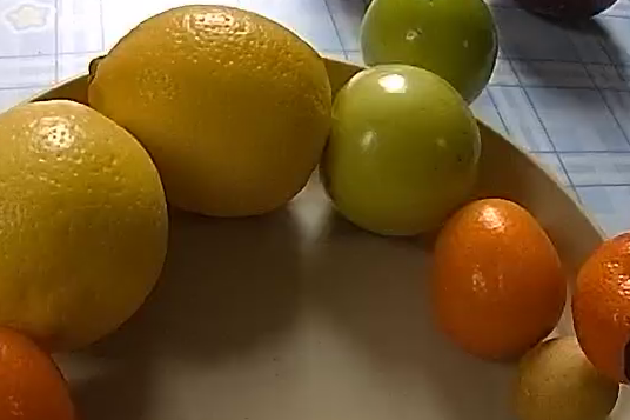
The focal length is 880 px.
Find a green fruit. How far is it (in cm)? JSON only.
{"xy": [403, 150], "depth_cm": 22.3}
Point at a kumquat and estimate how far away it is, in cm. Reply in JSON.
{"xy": [497, 277], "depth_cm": 21.6}
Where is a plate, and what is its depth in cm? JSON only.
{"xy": [286, 377], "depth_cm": 22.2}
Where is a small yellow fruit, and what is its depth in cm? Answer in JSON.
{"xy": [562, 388], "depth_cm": 21.0}
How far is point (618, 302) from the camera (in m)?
0.184
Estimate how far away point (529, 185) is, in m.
0.251
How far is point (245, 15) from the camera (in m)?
0.220
